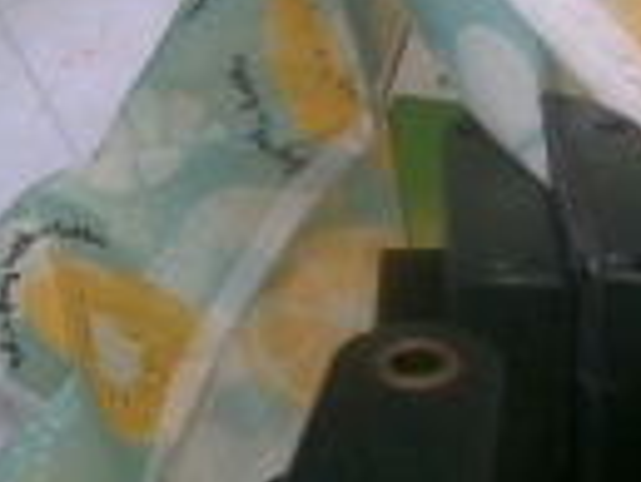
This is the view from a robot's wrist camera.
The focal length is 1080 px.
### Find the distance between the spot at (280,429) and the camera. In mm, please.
Estimated at 235mm.

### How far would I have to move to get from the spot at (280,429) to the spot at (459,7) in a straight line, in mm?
Around 129mm.

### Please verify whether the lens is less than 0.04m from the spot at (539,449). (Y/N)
N

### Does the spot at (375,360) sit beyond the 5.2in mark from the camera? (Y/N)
N

